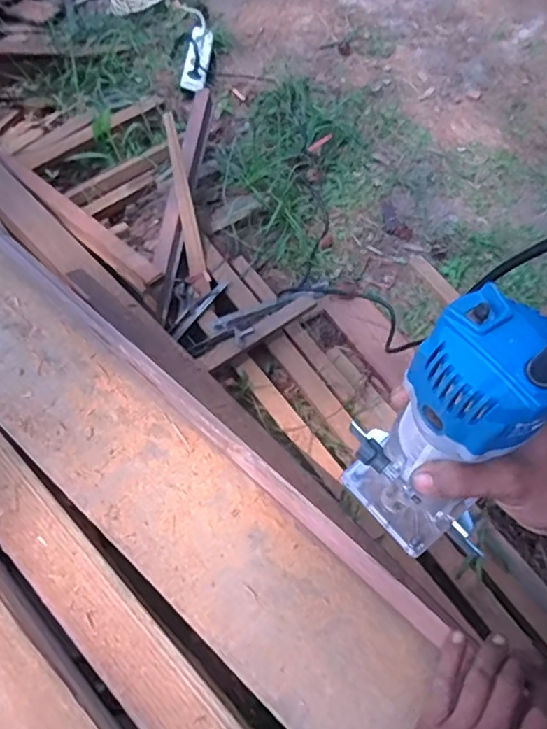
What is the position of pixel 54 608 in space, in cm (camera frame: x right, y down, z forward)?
(-21.8, 24.2, 55.6)

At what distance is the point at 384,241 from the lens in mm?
1156

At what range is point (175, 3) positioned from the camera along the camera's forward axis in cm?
156.1

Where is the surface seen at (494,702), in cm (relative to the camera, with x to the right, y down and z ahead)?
(16.3, 25.0, 41.3)

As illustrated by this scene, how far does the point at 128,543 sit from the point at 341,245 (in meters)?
0.794

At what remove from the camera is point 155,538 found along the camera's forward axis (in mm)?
538

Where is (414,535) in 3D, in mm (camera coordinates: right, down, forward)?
(115, 139, 456)

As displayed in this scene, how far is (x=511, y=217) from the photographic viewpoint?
1161mm

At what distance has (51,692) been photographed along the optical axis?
0.495m

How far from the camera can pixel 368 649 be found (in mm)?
497

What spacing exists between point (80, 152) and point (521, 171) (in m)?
0.957

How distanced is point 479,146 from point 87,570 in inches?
46.32

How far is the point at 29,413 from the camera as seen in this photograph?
0.589 m

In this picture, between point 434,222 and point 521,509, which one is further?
point 434,222

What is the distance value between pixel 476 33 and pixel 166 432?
1.416 metres

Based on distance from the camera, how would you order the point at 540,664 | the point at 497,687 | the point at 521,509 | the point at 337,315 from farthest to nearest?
the point at 337,315, the point at 540,664, the point at 497,687, the point at 521,509

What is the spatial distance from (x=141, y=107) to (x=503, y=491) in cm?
117.8

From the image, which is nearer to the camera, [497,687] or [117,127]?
[497,687]

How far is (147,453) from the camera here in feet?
1.890

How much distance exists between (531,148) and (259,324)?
80.8cm

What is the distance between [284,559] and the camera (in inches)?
20.86

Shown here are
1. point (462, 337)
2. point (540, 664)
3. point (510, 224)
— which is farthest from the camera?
point (510, 224)
